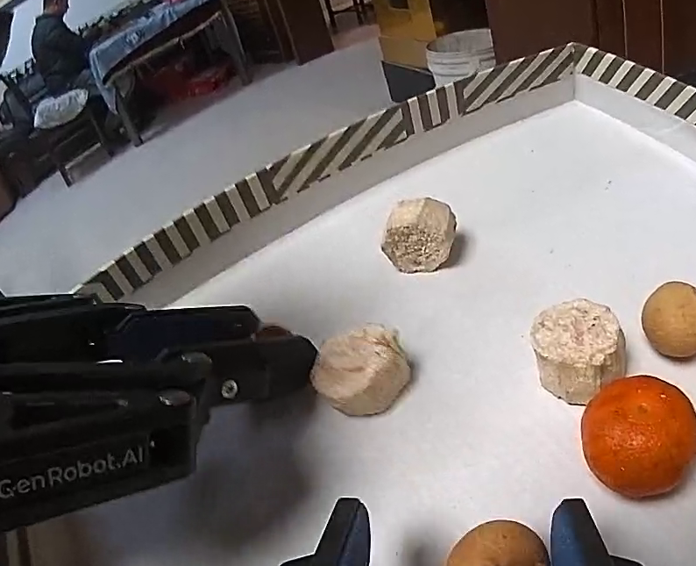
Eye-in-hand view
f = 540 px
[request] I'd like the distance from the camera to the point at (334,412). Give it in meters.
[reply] I'd say 0.18 metres.
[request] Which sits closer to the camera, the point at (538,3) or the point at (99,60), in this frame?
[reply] I'd say the point at (538,3).
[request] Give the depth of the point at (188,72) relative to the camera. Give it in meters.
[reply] Roughly 3.60 metres from the viewpoint.
